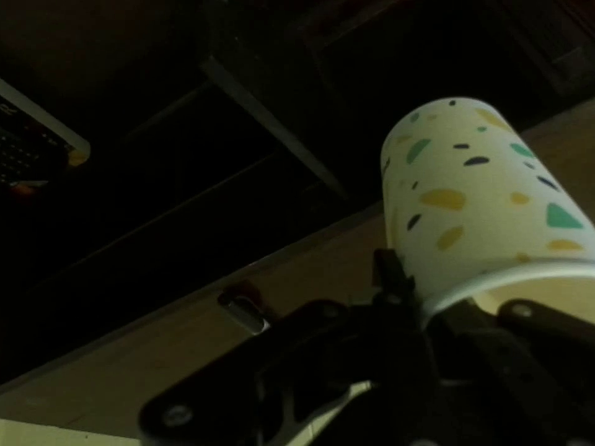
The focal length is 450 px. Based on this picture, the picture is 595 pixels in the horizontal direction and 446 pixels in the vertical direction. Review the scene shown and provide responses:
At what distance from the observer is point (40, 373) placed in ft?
1.356

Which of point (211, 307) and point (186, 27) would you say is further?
point (186, 27)

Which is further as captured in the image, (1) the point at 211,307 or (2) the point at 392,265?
(1) the point at 211,307

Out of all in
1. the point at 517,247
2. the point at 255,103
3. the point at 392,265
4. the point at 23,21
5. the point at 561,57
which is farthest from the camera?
the point at 23,21

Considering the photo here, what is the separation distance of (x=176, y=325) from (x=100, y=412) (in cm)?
21.5

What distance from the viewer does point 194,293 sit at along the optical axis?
35.2 centimetres

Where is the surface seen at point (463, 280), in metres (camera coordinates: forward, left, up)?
(0.123, -0.046, -0.016)

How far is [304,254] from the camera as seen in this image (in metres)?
0.329

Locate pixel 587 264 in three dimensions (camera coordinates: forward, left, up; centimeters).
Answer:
(11.5, -7.6, -1.1)

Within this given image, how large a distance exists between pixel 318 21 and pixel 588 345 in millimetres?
432

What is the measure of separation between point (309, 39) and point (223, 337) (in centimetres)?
30.8

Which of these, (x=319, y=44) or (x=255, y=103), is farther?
(x=319, y=44)

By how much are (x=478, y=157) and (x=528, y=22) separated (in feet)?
0.817

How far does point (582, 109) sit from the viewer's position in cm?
26.0

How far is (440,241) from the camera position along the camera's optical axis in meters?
0.139

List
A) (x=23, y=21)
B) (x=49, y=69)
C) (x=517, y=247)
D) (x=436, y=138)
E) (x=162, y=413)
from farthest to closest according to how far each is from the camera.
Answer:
(x=49, y=69), (x=23, y=21), (x=436, y=138), (x=517, y=247), (x=162, y=413)

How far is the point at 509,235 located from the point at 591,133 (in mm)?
198

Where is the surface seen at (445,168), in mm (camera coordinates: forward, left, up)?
(161, -53, 20)

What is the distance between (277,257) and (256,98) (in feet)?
0.406

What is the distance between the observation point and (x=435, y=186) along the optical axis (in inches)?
6.20

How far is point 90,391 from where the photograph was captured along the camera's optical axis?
45.9 cm

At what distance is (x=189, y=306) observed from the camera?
1.168ft

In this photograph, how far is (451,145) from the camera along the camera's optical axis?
16.9 centimetres
